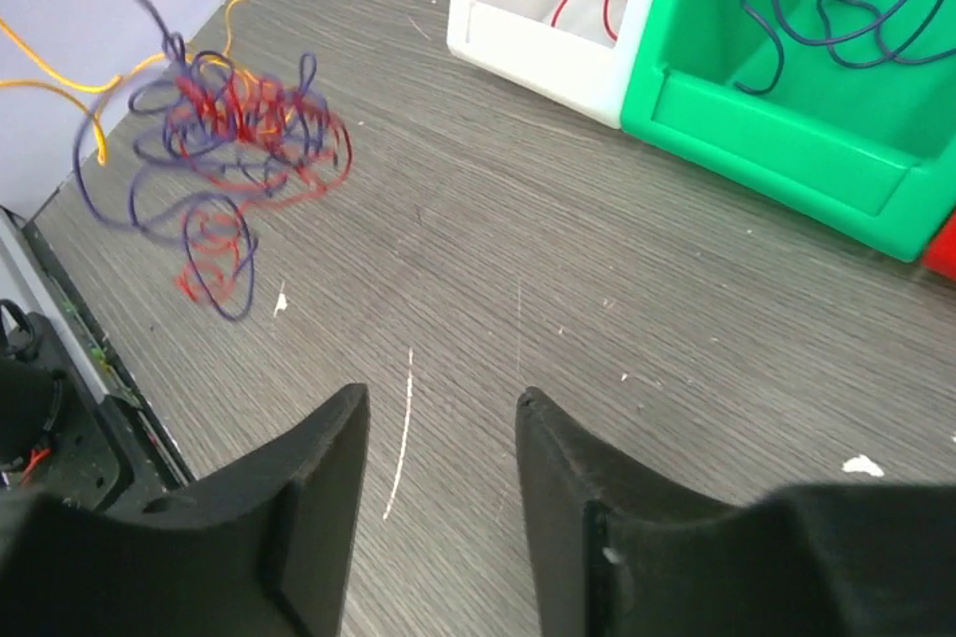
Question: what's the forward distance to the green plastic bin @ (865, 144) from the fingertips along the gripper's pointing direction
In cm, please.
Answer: Around 8.1 centimeters to go.

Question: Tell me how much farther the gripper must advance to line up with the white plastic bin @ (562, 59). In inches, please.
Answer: Around 7.0 inches forward.

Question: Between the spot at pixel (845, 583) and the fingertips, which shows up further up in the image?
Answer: The fingertips are further up in the image.

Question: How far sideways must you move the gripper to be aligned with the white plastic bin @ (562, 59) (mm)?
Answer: About 54 millimeters right, I think.

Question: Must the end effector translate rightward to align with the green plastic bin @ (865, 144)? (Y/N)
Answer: Y.

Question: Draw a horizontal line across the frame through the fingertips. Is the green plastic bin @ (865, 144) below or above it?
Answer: In the frame, the green plastic bin @ (865, 144) is above the fingertips.

